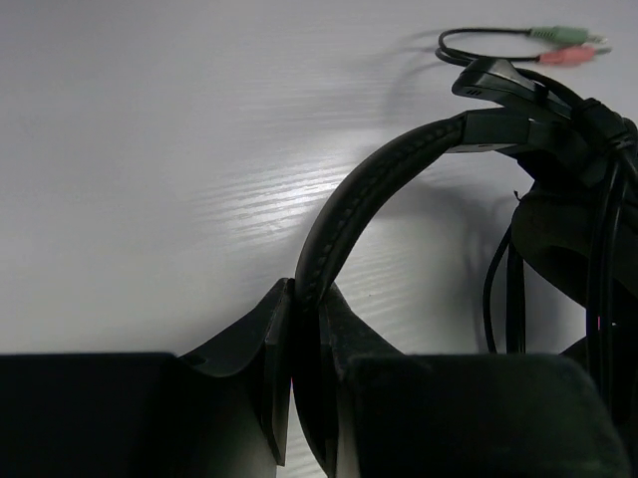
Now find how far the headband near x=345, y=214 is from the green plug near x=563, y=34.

0.21 m.

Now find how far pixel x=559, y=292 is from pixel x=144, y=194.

0.22 m.

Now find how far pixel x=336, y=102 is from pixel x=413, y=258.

0.09 m.

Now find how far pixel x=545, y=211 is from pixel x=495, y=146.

0.03 m.

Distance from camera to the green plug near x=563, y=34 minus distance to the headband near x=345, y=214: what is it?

0.11 m.

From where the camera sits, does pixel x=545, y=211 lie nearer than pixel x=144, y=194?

Yes.

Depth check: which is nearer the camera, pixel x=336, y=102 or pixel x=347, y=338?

Pixel x=347, y=338.

